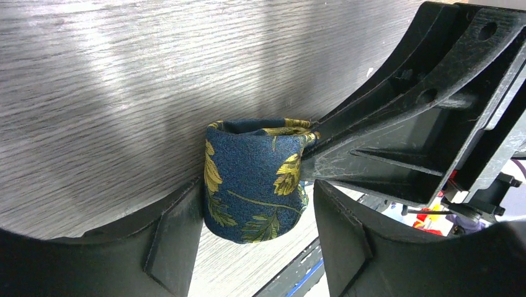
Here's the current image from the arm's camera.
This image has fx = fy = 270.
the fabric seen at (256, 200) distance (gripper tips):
26 millimetres
